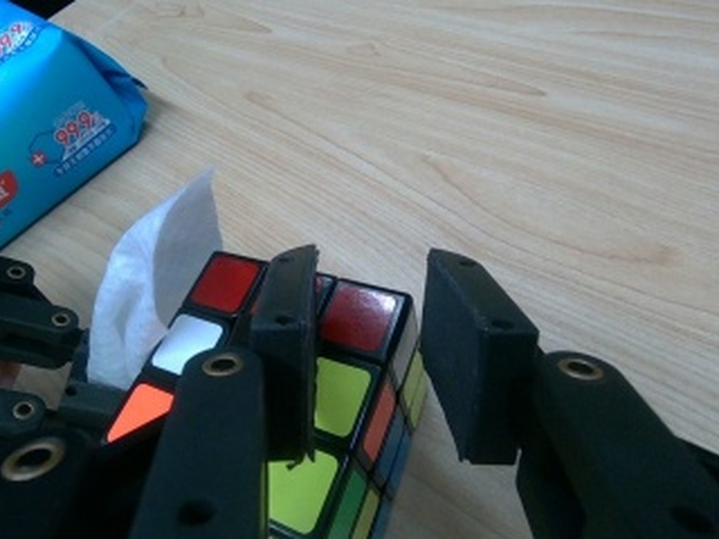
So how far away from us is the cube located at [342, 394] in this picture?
8.7 cm
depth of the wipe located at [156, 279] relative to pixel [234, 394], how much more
3.9 cm
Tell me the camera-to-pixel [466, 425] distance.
8.1 cm
